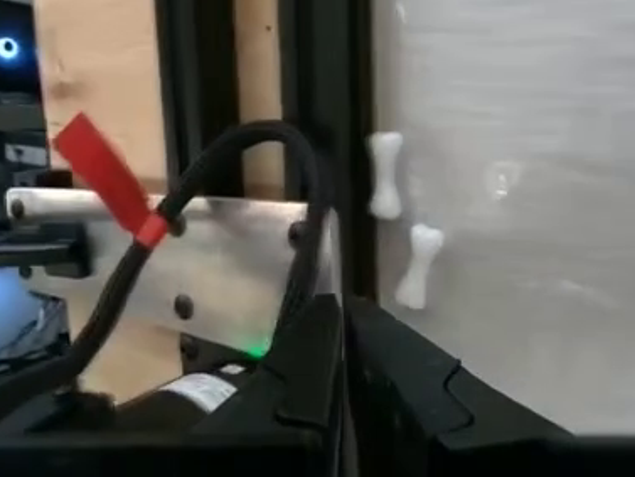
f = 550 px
(1) please estimate depth for the spot at <319, 361>
Use millimetres.
Solution: 76
(2) Which one is farther, camera-wise: the spot at <438, 166> or the spot at <17, 16>?
Solution: spot at <17, 16>
(3) Work out which of the spot at <600, 258> and the spot at <256, 322> is closer to the camera.
Solution: spot at <600, 258>
(4) Can you tell me whether the spot at <73, 231> or the spot at <256, 75> is closer to the camera?
Solution: spot at <256, 75>
(5) I'm wondering how far the spot at <256, 322> is from the spot at <438, 166>. Use millimetres.
Solution: 76
(6) Give an estimate of the distance between the spot at <73, 231> and the spot at <600, 258>. Use millimetres.
Solution: 199
(7) For the log: distance between the spot at <319, 361> and the spot at <256, 75>, in millimetres?
Solution: 137
